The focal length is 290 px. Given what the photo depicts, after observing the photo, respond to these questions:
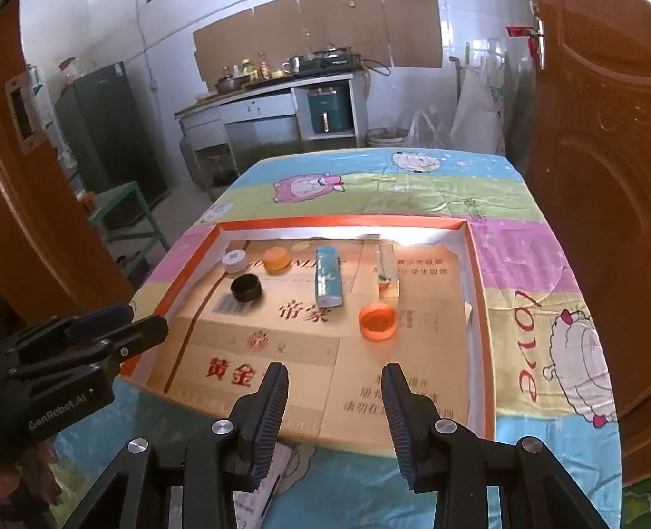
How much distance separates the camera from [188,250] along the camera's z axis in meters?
0.386

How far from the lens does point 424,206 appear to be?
36.8cm

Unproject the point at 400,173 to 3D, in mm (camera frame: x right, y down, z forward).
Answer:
(120, -151, 453)

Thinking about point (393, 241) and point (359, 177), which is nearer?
point (393, 241)

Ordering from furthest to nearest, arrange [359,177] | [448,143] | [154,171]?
1. [154,171]
2. [448,143]
3. [359,177]

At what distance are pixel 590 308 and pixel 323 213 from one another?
0.626 meters

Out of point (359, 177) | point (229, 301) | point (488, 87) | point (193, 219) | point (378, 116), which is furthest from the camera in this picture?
point (193, 219)

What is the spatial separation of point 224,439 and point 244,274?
0.232 meters

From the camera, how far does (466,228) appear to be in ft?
0.894

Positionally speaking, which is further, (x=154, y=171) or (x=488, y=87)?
(x=154, y=171)

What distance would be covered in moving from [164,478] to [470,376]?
0.201m

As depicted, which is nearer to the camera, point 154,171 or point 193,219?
point 193,219

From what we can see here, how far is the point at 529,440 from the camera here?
0.189 feet

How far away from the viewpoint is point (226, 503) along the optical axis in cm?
4.7

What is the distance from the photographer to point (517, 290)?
23.9 cm

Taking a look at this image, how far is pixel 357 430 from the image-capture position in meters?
0.174

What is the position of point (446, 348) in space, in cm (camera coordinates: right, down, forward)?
(9.4, 6.3, 20.6)

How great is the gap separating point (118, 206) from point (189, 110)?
1169 mm

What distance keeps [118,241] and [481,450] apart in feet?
7.998

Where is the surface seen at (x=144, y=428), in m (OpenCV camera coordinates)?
(-0.164, 0.139, 0.194)

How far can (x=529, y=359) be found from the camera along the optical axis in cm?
18.5

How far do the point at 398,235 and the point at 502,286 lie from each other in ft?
0.403

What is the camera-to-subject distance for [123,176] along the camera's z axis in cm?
206.7
